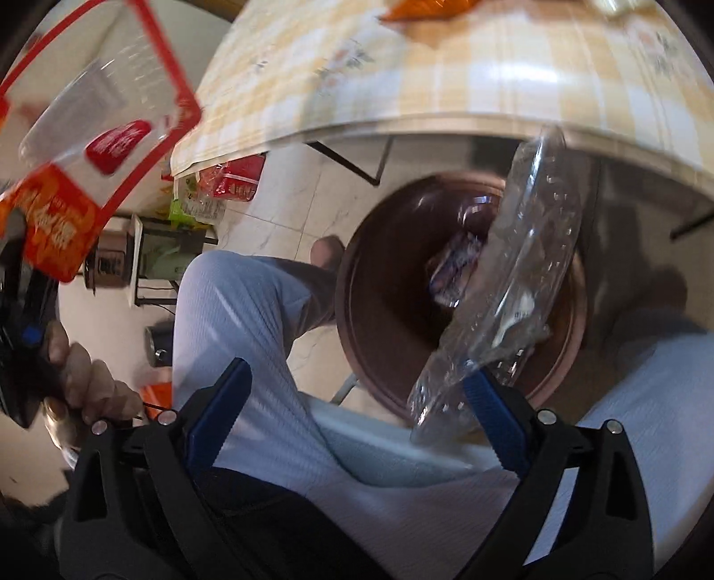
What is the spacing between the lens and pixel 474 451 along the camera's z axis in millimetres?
214

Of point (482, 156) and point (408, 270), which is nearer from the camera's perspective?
point (408, 270)

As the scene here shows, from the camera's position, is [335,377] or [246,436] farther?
[335,377]

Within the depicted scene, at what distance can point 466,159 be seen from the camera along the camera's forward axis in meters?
0.588

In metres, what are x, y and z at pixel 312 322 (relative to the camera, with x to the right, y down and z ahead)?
(-0.082, 0.066, 0.495)

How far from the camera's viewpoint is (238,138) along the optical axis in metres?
0.262

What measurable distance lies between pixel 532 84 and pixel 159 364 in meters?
1.810

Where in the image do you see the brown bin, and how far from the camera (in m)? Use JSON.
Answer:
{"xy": [384, 312], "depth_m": 0.361}

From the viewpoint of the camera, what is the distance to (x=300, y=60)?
8.25 inches

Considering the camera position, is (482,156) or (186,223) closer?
(482,156)

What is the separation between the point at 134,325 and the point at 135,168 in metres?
1.748

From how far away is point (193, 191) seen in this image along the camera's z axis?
1.027m

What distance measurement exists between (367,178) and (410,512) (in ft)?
2.289

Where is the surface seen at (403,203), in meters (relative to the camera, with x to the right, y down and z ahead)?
(0.048, -0.087, 0.279)

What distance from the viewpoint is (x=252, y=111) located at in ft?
0.822

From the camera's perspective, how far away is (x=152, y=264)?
1078mm

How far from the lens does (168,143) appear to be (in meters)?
0.117

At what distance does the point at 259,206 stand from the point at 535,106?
1.071 m
